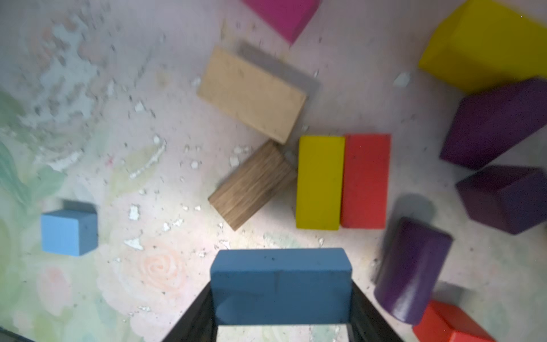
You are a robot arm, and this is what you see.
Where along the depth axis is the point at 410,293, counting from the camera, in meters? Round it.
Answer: Estimated at 0.12 meters.
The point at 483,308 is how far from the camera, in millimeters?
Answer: I'd say 148 millimeters.
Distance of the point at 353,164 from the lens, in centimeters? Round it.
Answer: It's roughly 13 centimeters from the lens.
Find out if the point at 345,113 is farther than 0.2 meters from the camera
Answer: No.
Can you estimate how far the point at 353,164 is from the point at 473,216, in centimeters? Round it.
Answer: About 10 centimeters, straight-line.
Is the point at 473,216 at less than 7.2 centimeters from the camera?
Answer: No.
